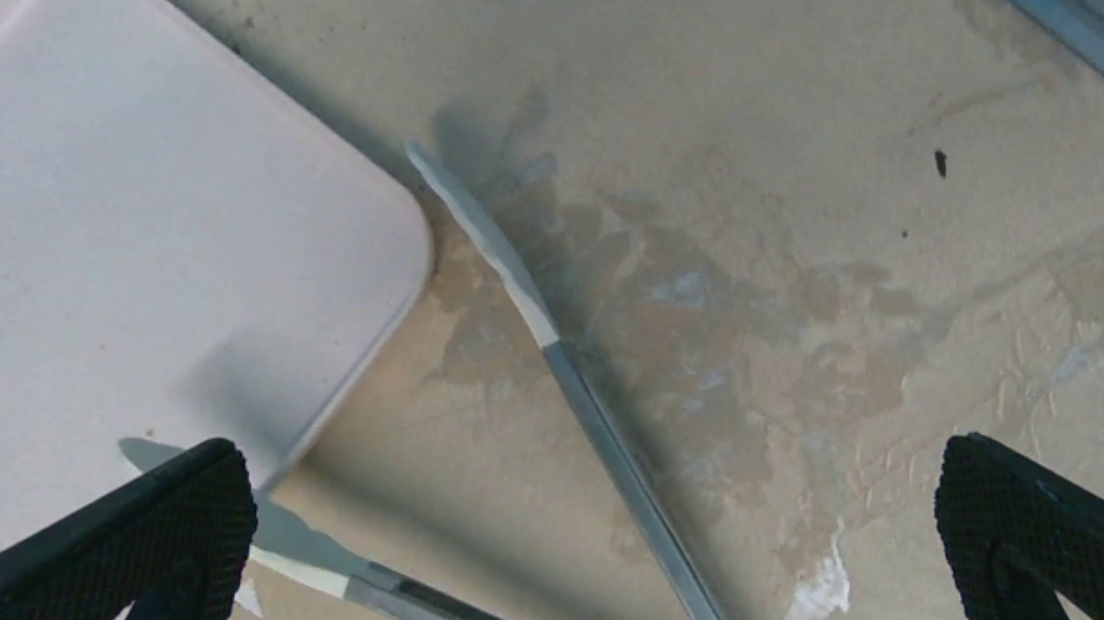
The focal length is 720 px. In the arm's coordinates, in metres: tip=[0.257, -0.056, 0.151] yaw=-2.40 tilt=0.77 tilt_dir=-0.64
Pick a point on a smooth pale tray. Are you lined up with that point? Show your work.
Smooth pale tray: pixel (211, 262)
Spot straight below the gripper: (678, 448)
Gap right in the image ≈ -0.182 m
Gap up in the image ≈ 0.071 m
Image right, in the arm's axes = (cos(yaw), sin(yaw)) = (cos(-2.40), sin(-2.40)) = (-0.737, -0.675)
Image up, in the arm's axes = (-sin(yaw), cos(yaw)) = (0.675, -0.737)
Move = gap right * image right + gap up * image up = -0.182 * (-0.737, -0.675) + 0.071 * (0.675, -0.737) = (0.182, 0.071) m
Target = tip + move = (0.257, -0.056) + (0.182, 0.071) = (0.439, 0.015) m
Length of the move = sqrt(0.182^2 + 0.071^2) = 0.195 m
Lined up (within 0.02 m)? 0.195 >= 0.02, so no
